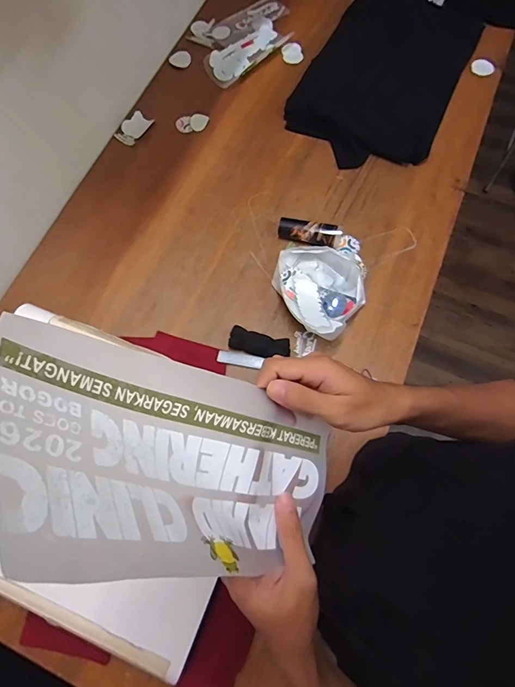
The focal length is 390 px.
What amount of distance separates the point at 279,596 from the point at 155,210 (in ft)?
2.93

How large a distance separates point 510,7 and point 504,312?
1067 mm

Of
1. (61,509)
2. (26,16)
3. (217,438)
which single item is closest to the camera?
(61,509)

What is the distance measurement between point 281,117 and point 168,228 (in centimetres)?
43.3

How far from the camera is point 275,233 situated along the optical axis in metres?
0.93

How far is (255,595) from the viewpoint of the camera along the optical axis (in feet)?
0.93

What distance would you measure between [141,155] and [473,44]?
37.48 inches

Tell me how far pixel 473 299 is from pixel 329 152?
1081 mm

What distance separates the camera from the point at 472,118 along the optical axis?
3.420ft

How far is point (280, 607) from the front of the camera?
11.39 inches

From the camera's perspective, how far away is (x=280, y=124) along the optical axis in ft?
3.40

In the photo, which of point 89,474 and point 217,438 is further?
point 217,438

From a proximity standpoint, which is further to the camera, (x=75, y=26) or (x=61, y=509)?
(x=75, y=26)

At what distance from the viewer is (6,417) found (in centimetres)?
17.6

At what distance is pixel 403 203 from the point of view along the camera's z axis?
3.090ft

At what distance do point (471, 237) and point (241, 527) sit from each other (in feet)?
6.31

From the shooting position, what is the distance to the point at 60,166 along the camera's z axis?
3.255ft

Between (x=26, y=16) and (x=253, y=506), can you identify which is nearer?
(x=253, y=506)

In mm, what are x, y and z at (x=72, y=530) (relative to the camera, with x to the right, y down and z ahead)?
(-78, 79, 166)

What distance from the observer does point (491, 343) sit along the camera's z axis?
1659 mm

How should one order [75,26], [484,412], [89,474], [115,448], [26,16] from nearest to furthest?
[89,474]
[115,448]
[484,412]
[26,16]
[75,26]

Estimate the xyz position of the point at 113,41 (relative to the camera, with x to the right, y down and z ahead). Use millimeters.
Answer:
(-355, -746, 966)

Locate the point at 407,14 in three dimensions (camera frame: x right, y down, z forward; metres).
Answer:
(0.432, -0.949, 1.128)
